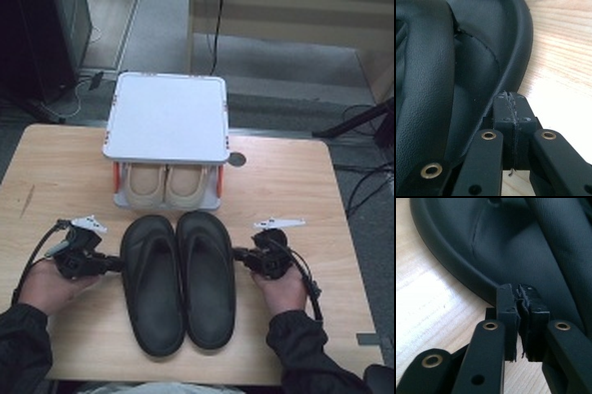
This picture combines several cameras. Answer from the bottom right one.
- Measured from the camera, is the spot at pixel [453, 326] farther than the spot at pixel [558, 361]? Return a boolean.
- True
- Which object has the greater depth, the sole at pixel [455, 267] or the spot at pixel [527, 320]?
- The sole at pixel [455, 267].
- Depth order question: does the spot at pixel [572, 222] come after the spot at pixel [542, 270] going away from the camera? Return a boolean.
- False
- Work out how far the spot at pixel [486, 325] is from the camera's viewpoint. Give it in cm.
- 7.4 cm.
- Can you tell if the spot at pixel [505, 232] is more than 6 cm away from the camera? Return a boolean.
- True
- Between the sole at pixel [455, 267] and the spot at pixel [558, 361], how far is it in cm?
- 9.0 cm.
